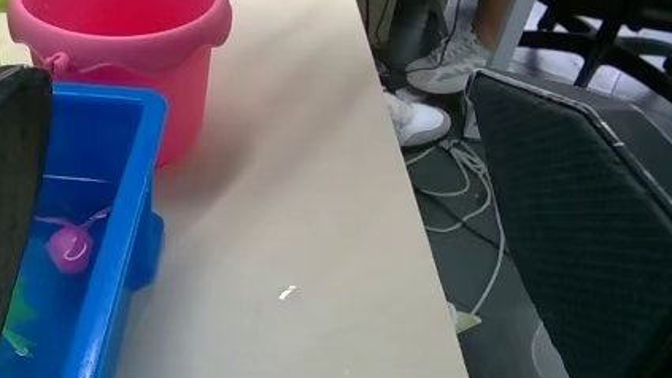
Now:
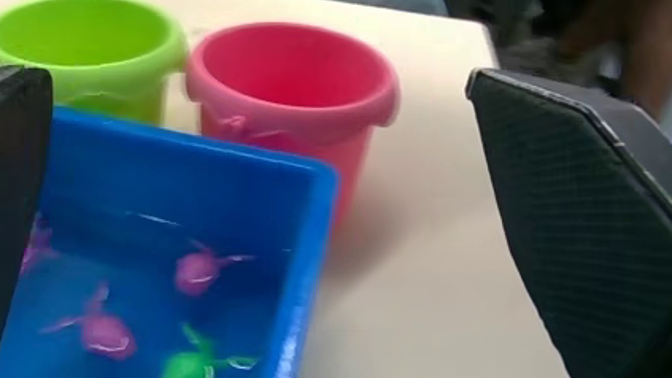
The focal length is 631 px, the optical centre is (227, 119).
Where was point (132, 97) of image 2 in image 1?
out of view
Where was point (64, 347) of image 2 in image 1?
out of view
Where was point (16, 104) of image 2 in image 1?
on the gripper
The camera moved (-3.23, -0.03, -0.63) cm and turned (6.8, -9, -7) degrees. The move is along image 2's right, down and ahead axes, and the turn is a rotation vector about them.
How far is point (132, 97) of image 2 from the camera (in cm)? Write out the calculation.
In image 1: out of view, so can't triangulate
Depth ≈ 31.9 cm
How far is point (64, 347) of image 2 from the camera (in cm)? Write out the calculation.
In image 1: out of view, so can't triangulate
Depth ≈ 25.6 cm
